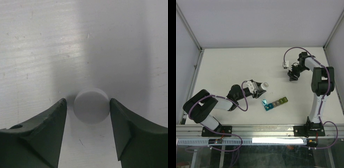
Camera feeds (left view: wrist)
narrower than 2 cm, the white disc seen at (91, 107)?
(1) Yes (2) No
(2)
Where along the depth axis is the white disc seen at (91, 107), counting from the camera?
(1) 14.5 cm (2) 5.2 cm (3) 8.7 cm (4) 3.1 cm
(1)
